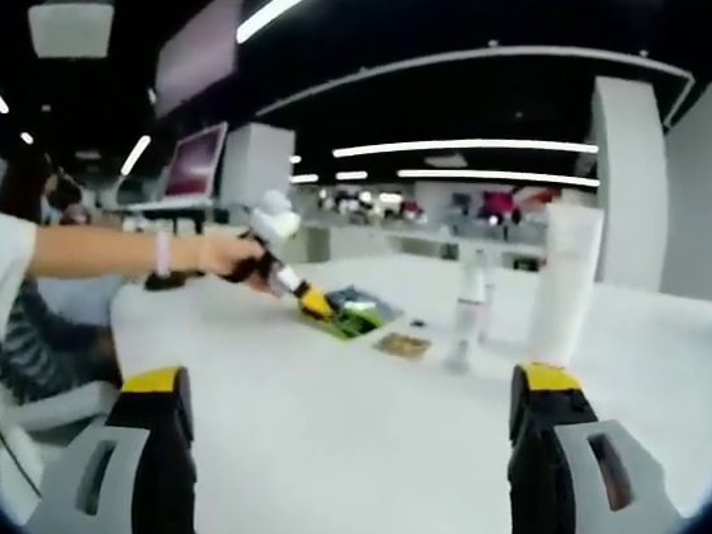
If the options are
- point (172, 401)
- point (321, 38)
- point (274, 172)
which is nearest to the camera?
point (172, 401)

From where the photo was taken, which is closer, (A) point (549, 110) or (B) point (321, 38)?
(B) point (321, 38)

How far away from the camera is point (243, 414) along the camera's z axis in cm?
19.4

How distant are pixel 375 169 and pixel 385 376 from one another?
5.466 meters

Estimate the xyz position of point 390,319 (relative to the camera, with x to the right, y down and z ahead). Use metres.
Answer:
(0.056, 0.085, 0.443)

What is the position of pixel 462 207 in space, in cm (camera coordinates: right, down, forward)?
(209.7, -114.8, 517.0)

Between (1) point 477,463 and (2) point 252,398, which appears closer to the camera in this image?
(1) point 477,463

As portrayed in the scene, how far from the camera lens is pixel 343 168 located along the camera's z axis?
5415 millimetres

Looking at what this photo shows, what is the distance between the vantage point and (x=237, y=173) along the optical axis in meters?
4.392

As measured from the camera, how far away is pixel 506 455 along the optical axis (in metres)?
0.152

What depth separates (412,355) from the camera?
12.87 inches

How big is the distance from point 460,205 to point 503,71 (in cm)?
309.4

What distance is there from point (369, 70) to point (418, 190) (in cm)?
316.7

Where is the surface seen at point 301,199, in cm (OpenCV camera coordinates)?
(-105.4, -128.8, 522.0)

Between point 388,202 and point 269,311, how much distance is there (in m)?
5.273

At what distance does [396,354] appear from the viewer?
329mm

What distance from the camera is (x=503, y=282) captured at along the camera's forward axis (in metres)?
0.748

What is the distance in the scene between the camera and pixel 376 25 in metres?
1.976

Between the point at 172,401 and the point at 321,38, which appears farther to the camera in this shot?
the point at 321,38

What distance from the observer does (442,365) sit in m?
0.301

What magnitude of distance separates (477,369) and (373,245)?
2.764 meters

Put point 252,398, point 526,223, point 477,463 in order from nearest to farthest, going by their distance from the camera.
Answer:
point 477,463 → point 252,398 → point 526,223

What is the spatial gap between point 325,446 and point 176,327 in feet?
0.914
